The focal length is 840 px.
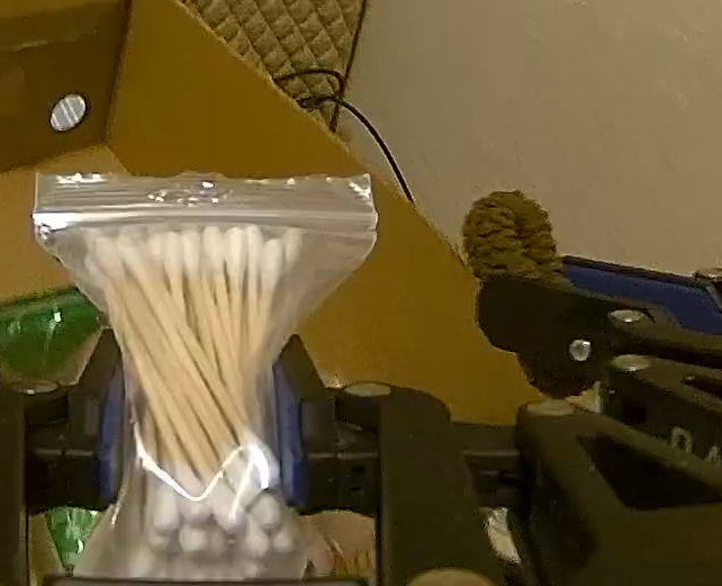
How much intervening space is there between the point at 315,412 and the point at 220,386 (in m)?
0.03

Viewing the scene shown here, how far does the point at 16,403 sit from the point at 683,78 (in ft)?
2.49

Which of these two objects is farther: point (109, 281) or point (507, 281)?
point (507, 281)

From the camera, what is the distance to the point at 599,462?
3.78 inches

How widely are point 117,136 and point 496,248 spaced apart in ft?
1.15

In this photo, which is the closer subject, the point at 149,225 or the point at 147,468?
the point at 147,468

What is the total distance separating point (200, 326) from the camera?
0.14 metres

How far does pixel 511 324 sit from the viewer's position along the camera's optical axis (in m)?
0.21

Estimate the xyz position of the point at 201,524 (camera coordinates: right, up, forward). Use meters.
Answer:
(-0.023, -0.035, 0.122)

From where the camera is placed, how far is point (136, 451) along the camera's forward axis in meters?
0.12

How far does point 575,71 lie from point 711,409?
0.74 m

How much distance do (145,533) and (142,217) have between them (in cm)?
6.1

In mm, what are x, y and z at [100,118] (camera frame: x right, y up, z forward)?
(-162, 108, 500)

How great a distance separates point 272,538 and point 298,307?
0.140 feet

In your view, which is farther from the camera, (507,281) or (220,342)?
(507,281)

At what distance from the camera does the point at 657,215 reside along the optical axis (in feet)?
2.62

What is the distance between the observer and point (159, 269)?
0.14m

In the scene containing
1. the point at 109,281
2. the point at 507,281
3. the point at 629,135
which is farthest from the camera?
the point at 629,135

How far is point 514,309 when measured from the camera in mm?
209

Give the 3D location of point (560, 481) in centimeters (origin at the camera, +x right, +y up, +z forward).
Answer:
(2.1, -2.0, 8.6)

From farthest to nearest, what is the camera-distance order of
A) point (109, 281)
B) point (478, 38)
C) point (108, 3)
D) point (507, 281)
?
point (478, 38) → point (108, 3) → point (507, 281) → point (109, 281)

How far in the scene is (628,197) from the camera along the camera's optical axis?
2.686 feet

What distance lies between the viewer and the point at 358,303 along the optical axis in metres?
0.40
